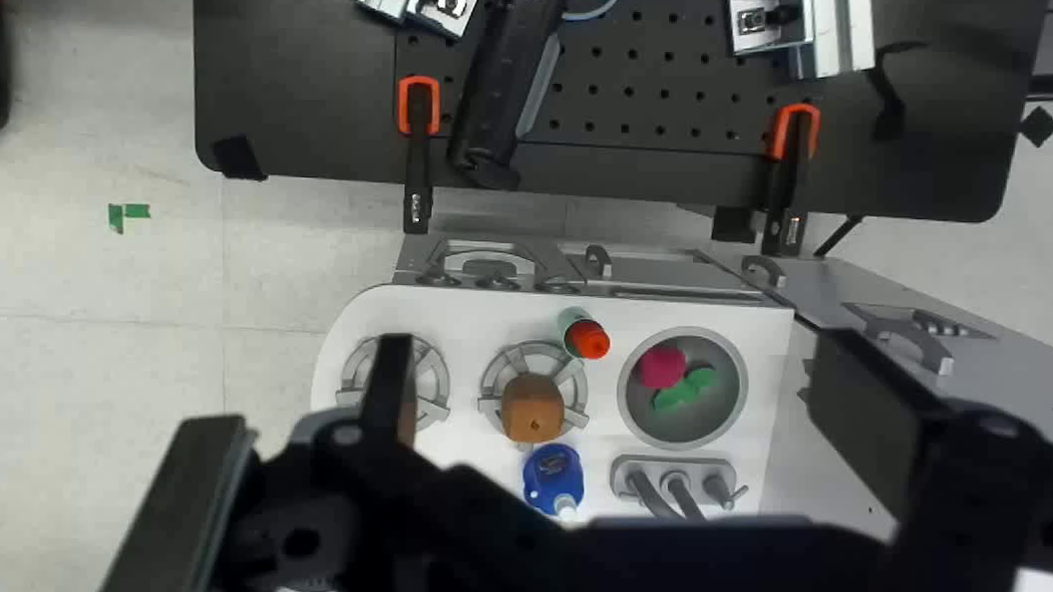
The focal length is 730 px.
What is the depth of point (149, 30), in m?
1.222
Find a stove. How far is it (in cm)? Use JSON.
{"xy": [601, 438], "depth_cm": 92.7}
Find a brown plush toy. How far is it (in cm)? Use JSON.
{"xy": [532, 409], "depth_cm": 84.8}
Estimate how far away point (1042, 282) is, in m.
1.375
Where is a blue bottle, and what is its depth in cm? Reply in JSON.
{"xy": [551, 472], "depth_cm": 89.1}
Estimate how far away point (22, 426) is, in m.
1.381
